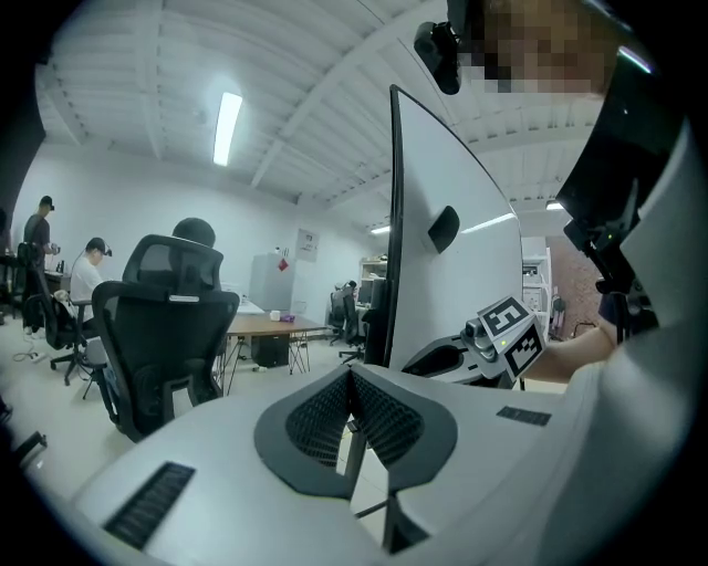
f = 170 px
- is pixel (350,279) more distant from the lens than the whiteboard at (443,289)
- yes
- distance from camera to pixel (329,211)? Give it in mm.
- about 3577 mm
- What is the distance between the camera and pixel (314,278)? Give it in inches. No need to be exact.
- about 133 in
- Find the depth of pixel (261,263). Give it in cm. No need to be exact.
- about 237 cm
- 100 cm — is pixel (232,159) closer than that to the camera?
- no
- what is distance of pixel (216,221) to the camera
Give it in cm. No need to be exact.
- about 223 cm
